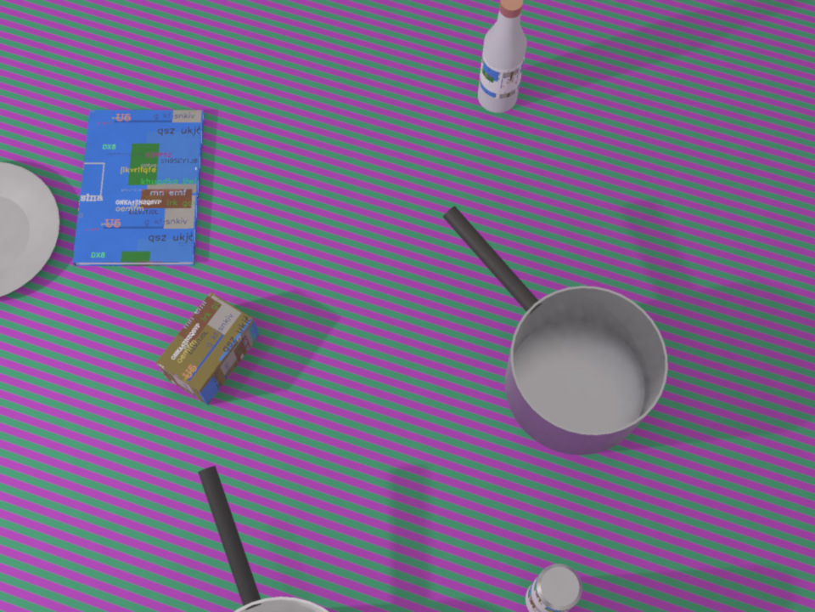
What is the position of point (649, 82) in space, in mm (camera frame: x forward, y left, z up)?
(1701, -371, 342)

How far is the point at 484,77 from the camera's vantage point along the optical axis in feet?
5.30

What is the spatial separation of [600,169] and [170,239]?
63.6 centimetres

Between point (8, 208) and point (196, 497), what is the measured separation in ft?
1.70

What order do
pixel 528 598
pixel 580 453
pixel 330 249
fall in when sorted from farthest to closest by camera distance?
1. pixel 330 249
2. pixel 580 453
3. pixel 528 598

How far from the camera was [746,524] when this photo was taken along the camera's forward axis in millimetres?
1454

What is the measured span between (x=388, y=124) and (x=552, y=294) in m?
0.40

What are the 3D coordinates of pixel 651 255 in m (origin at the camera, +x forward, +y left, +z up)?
(1.594, -0.350, 0.072)

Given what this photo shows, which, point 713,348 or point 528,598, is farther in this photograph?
point 713,348

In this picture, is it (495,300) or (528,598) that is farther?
(495,300)

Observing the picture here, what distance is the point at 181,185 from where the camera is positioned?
5.302 ft

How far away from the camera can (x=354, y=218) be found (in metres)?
1.61

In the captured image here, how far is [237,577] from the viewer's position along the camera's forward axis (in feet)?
4.29

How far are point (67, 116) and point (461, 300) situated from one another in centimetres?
65.7

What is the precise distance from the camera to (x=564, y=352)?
1.53 m

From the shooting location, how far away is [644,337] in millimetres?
1475

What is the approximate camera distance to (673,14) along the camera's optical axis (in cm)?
174.6
